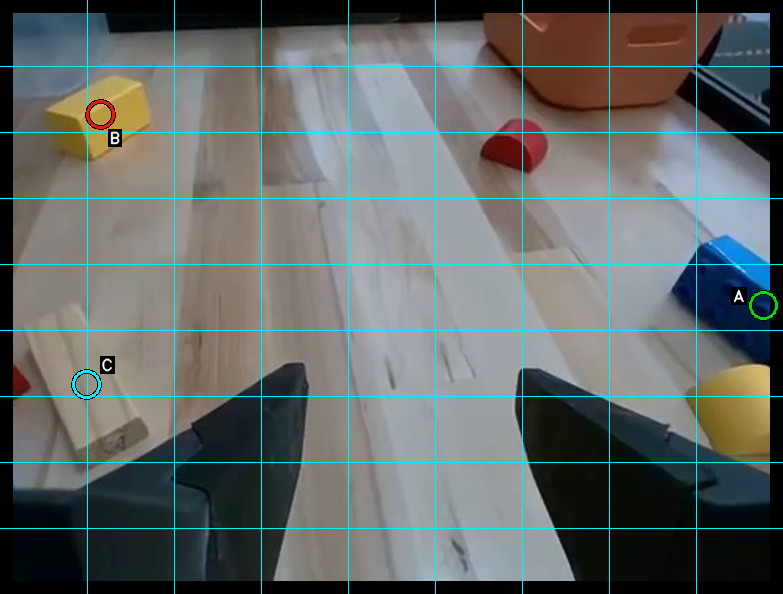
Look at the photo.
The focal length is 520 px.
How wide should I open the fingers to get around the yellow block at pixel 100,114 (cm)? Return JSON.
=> {"result_cm": 4.2}
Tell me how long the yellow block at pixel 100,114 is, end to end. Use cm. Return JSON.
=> {"result_cm": 6.8}
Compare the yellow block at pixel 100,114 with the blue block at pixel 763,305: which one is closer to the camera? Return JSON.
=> {"result": "blue block"}
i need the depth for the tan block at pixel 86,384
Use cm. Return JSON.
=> {"result_cm": 20.5}
